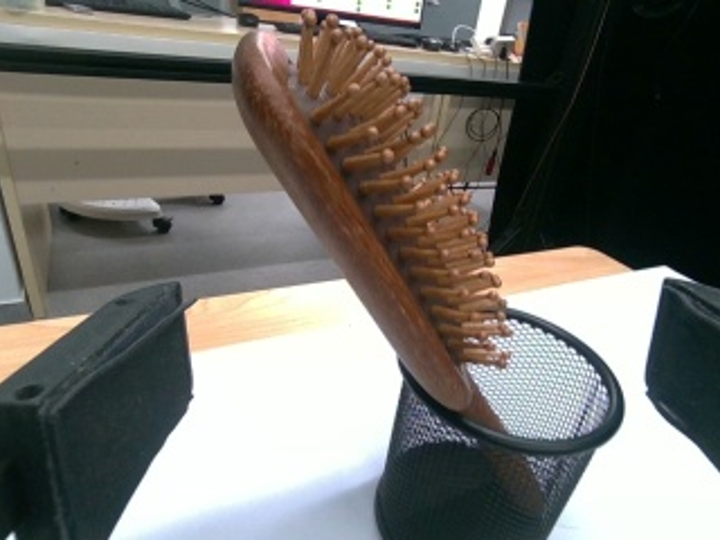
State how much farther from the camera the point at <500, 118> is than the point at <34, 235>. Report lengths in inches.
12.5 in

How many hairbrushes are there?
There is one hairbrush.

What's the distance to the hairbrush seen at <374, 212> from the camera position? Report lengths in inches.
4.8 in

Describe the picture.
A wooden hairbrush stands handle-down in a black mesh cup on a white surface, between two dark gripper fingers, with an office area behind.

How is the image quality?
Slightly soft and grainy

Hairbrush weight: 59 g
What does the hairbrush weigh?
59 g

